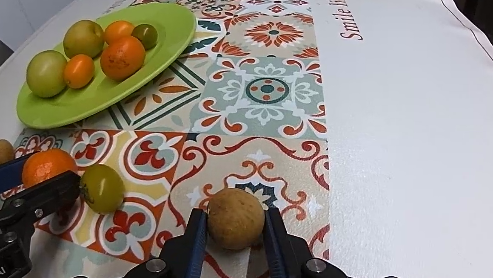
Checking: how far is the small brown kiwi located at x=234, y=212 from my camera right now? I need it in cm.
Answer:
10.7
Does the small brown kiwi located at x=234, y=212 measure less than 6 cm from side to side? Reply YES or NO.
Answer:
YES.
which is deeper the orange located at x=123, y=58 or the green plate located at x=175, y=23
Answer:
green plate
